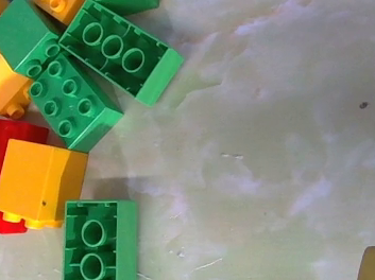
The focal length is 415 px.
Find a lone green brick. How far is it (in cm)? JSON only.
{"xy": [98, 268], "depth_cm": 20.5}
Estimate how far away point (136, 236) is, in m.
0.21
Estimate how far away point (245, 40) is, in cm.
21.3
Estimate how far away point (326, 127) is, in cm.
18.8
